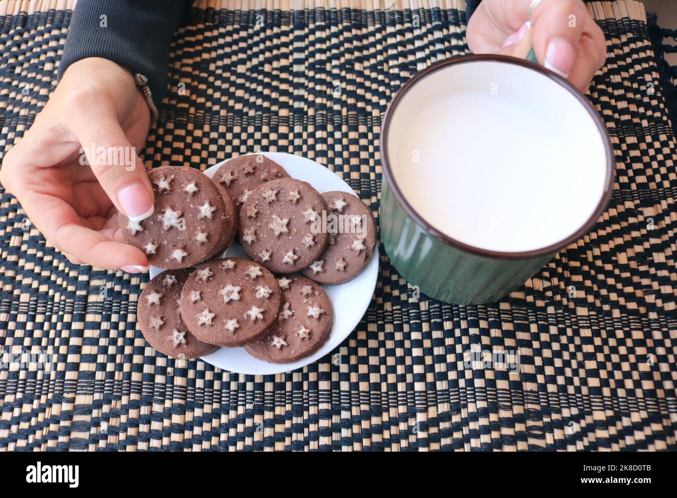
(1) narrower than 2 centimeters, the chocolate cookie @ (180, 219)?
Solution: No.
(2) Estimate the stack of cookies's real width, not how big it looks in the image. Give it in cm.
Solution: Approximately 11.3 centimeters.
(3) How wide must the gripper open to fit around the mug rim @ (464, 245) in cm?
Solution: About 9.4 centimeters.
(4) width check, the white plate @ (339, 295) vs 7 centimeters: is it wider
Solution: Yes.
(5) From the camera, how far is the mug rim @ (464, 245) in cm?
Solution: It's roughly 23.2 centimeters from the lens.
(6) Teleop here, how wide is the green ceramic mug @ (487, 175) so I can set the jaws in cm?
Solution: Something like 9.9 centimeters.
